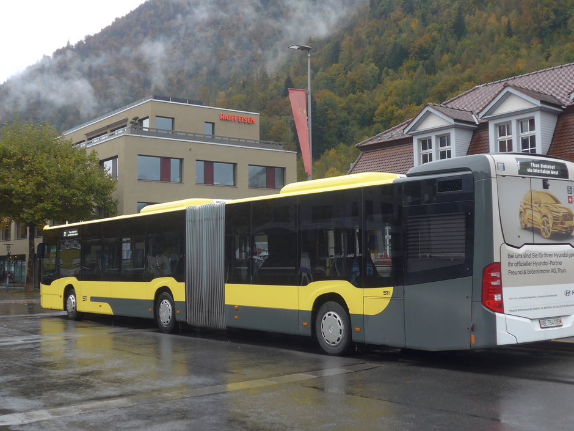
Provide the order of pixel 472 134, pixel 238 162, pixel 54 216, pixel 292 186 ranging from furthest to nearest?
pixel 238 162, pixel 54 216, pixel 472 134, pixel 292 186

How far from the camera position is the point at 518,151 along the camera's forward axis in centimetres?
2215

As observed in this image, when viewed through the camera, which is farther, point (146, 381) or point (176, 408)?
point (146, 381)

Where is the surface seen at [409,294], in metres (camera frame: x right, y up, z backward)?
(1.88, -1.22, -10.48)

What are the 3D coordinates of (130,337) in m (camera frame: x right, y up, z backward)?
(-3.60, -2.81, -15.75)

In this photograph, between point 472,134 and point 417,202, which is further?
point 472,134

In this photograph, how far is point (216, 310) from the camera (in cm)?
1485

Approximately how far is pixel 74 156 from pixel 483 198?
3673cm

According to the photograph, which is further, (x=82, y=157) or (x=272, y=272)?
(x=82, y=157)

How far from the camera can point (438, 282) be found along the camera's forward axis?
33.0ft

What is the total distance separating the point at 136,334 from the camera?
1667cm

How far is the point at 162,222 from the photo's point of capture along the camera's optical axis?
17.0 metres

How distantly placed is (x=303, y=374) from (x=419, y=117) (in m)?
16.7

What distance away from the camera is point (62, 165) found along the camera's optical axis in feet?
135

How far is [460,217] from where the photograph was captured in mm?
9811

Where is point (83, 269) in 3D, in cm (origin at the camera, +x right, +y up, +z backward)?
(-611, -161, -2051)

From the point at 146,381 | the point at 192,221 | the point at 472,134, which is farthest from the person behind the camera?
the point at 472,134

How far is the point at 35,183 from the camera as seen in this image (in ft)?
130

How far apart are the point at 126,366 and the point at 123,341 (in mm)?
4011

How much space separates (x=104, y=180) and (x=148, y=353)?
104 ft

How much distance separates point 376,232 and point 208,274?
5300 mm

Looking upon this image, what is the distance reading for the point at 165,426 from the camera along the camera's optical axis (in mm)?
6869

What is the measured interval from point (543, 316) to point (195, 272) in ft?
26.8
